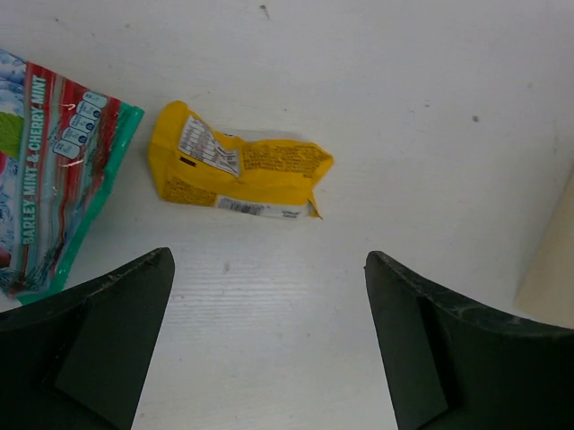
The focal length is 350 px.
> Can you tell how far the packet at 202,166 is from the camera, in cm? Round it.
21cm
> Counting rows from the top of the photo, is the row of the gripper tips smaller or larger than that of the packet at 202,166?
larger
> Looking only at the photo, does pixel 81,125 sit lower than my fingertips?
no
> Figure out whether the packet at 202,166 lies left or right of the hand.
left
